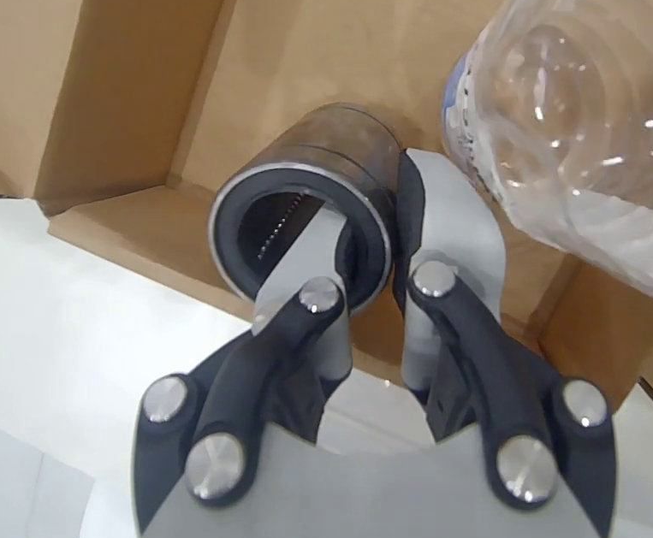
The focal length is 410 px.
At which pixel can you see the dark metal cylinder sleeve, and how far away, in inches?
(338, 141), 4.9 inches

